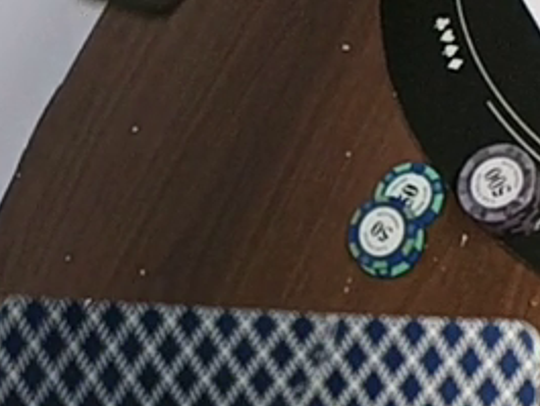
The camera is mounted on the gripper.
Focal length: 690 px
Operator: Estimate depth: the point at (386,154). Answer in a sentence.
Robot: Along the camera's viewing axis, the point at (386,154) is 38.6 centimetres out.
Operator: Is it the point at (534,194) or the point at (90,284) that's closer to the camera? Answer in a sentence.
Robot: Of the point at (534,194) and the point at (90,284), the shallower in depth is the point at (534,194).
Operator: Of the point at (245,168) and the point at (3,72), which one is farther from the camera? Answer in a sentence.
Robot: Between the point at (3,72) and the point at (245,168), the greater distance from the camera belongs to the point at (3,72).
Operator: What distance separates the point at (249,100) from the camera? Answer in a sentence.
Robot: Looking through the camera, the point at (249,100) is about 46.3 centimetres away.
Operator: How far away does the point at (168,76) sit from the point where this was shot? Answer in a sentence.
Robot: From the viewpoint of this photo, the point at (168,76) is 52.4 centimetres away.
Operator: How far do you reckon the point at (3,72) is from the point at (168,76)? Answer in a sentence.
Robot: The distance of the point at (3,72) from the point at (168,76) is about 17.0 centimetres.
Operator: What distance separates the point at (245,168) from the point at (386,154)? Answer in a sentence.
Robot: distance from the point at (245,168) to the point at (386,154) is roughly 9.8 centimetres
